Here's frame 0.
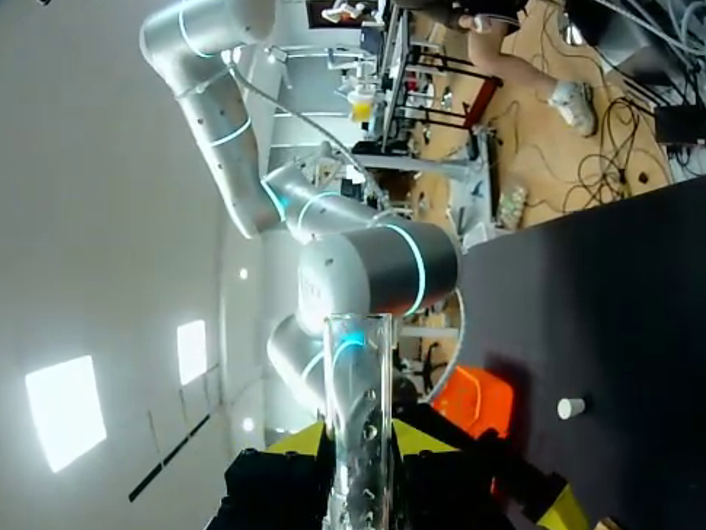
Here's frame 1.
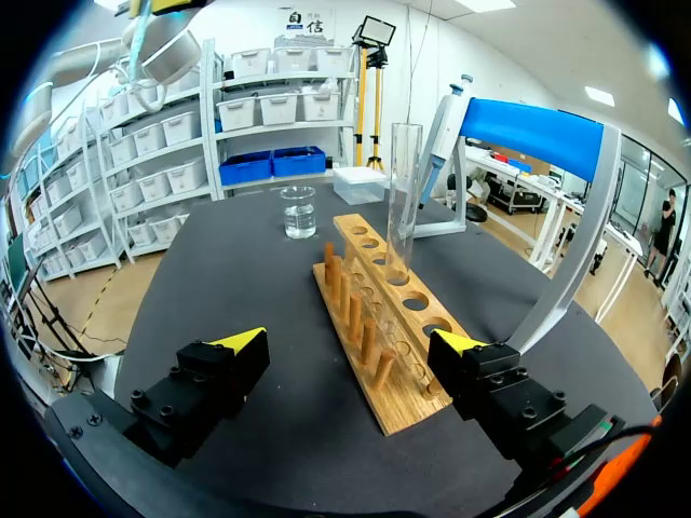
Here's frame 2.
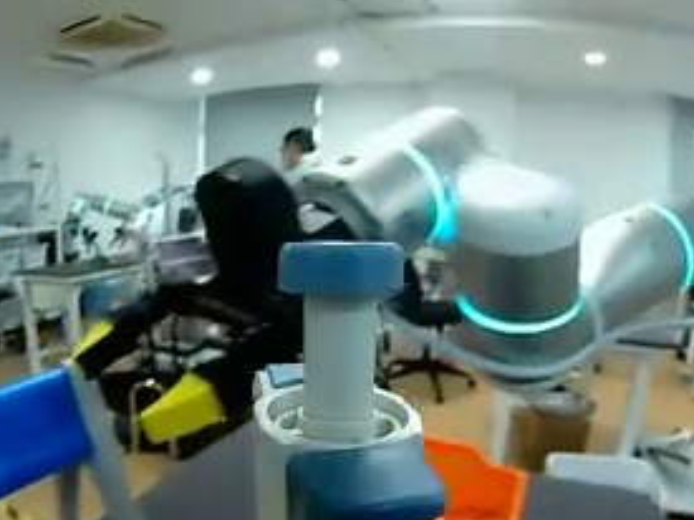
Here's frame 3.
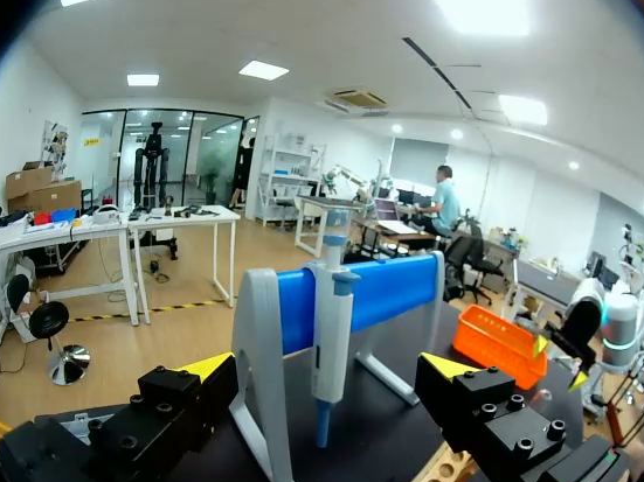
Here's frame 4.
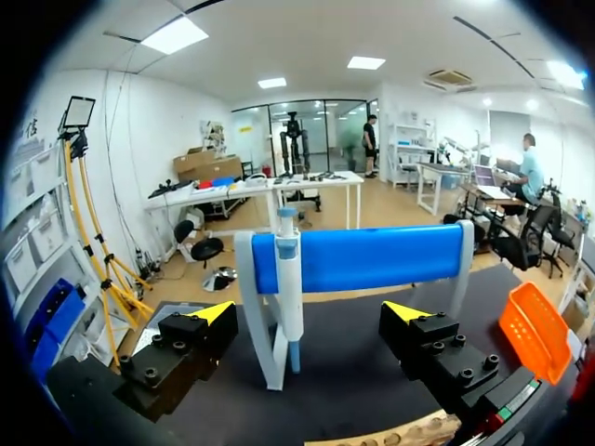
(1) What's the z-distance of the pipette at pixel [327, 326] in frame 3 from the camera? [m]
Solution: Looks like 0.18 metres.
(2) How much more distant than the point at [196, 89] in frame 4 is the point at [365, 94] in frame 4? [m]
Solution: 1.71 metres.
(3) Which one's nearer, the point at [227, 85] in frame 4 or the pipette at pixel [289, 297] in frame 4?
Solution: The pipette at pixel [289, 297] in frame 4, by the look of it.
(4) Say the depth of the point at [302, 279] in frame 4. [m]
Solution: 0.22 metres.
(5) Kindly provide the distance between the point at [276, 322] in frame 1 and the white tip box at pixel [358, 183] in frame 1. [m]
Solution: Straight line: 0.39 metres.
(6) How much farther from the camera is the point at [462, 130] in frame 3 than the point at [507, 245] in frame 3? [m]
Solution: 0.48 metres, approximately.
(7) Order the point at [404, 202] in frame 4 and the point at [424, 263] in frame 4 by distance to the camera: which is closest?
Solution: That would be the point at [424, 263] in frame 4.
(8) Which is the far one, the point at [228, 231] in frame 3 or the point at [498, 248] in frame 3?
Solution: The point at [228, 231] in frame 3 is further away.
